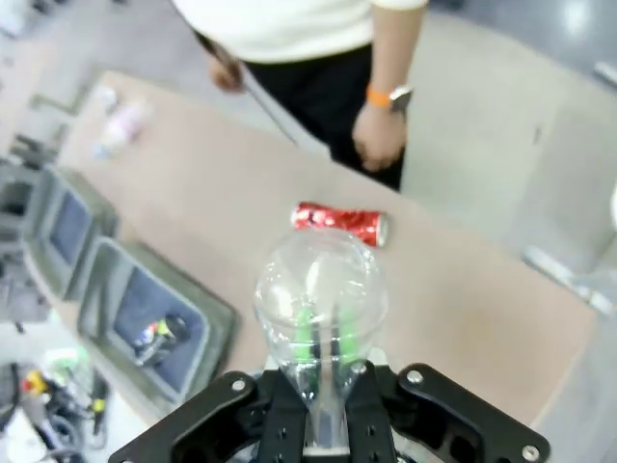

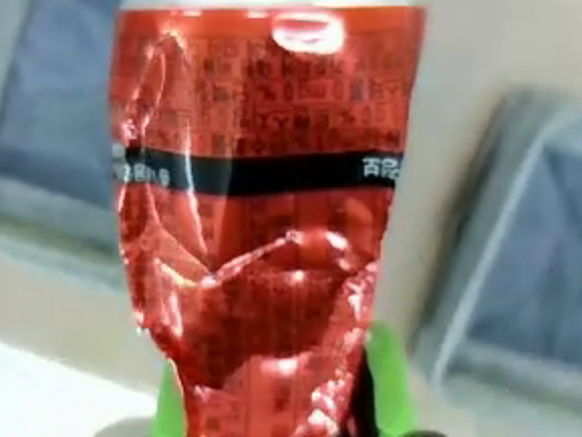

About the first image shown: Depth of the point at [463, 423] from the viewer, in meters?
0.079m.
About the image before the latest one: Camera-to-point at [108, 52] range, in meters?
2.269m.
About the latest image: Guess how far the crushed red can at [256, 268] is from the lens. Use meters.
0.103m.
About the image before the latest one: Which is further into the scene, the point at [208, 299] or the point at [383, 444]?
The point at [208, 299].
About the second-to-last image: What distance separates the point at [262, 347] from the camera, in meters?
0.523m.
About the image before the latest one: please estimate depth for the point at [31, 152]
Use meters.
1.507m.
